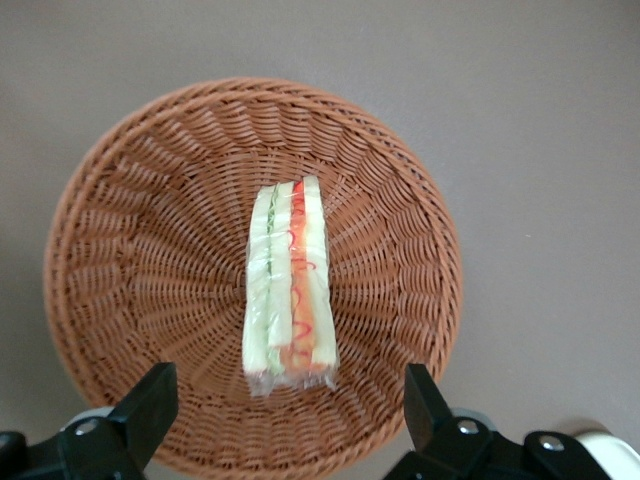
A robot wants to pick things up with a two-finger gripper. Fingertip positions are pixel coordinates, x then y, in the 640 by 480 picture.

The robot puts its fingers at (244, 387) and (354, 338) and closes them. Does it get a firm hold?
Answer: Yes

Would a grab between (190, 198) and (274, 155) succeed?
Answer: No

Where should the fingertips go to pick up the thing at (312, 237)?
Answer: [[220, 321], [357, 305]]

